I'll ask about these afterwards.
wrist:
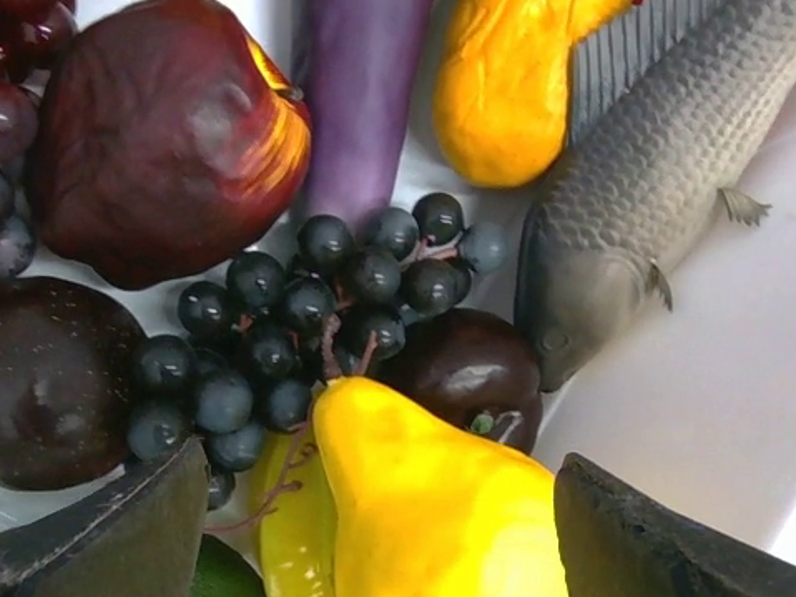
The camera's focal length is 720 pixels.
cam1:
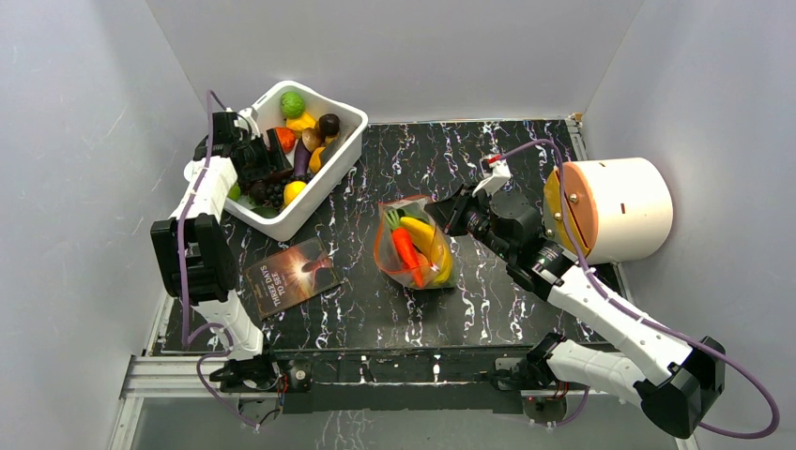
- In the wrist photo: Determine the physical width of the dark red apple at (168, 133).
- ~82 millimetres
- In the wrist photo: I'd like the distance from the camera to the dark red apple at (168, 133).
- ~186 millimetres
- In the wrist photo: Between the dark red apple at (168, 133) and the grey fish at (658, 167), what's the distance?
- ~152 millimetres
